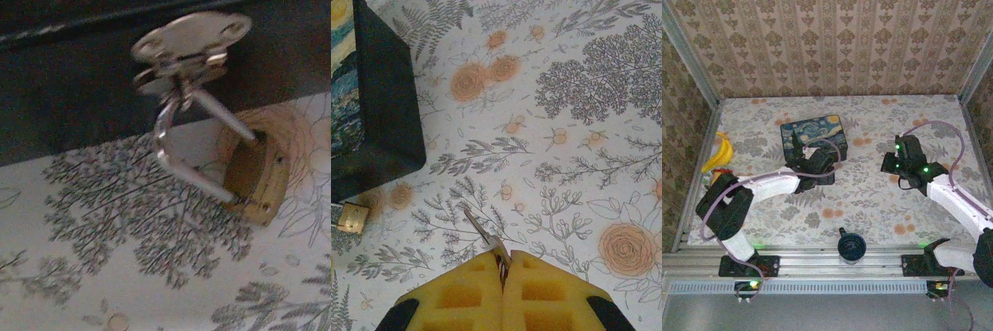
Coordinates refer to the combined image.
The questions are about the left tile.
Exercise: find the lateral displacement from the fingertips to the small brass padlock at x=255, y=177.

34 mm to the right

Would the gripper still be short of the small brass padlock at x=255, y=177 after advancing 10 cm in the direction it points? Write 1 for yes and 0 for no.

0

